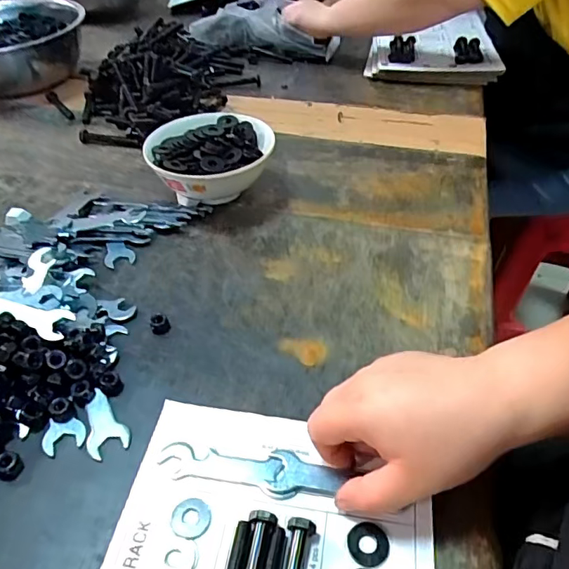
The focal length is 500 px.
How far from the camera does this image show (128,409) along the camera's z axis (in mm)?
379

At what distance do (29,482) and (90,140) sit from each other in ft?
1.572

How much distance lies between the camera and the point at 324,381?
39.2 centimetres

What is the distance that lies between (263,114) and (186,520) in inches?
23.02

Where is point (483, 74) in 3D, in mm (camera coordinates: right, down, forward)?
(312, -330, 789)

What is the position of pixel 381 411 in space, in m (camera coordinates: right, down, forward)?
(0.055, 0.072, 0.284)

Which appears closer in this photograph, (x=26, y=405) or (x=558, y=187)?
(x=26, y=405)

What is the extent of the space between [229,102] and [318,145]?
7.72 inches

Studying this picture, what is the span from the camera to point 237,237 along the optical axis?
522 mm

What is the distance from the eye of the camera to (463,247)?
0.506 meters

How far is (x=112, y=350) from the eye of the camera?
0.418 meters

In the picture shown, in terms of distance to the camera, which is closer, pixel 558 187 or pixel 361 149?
pixel 361 149

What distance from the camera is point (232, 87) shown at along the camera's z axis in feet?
2.598

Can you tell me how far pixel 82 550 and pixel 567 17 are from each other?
86.2 cm

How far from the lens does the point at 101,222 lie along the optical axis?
51.7cm

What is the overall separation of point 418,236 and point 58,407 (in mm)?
367

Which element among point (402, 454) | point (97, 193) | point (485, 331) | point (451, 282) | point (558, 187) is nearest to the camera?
point (402, 454)

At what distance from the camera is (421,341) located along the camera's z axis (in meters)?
0.417

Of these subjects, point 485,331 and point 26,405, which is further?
point 485,331

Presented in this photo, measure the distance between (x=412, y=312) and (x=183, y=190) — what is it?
26.1 cm

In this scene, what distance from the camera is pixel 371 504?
29.0 centimetres

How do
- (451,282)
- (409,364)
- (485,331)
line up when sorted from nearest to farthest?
(409,364), (485,331), (451,282)

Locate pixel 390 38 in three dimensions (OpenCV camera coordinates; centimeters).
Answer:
(17.9, -41.3, 84.7)
